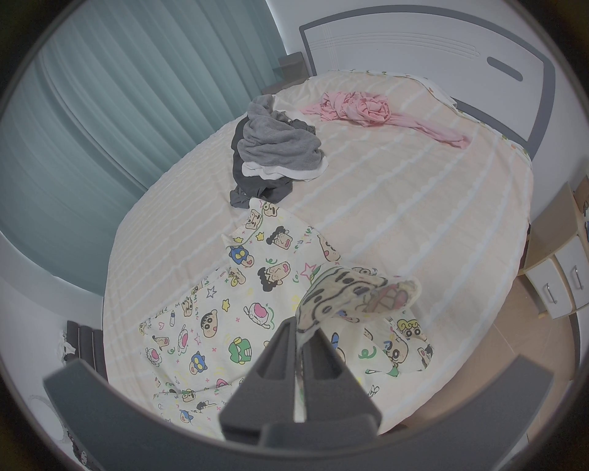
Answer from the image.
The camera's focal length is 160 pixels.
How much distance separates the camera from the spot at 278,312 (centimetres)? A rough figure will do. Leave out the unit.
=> 23
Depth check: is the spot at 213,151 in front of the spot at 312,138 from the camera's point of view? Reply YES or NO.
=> NO
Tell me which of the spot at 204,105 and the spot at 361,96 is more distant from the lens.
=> spot at 204,105
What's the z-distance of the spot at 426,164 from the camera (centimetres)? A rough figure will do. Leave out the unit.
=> 28
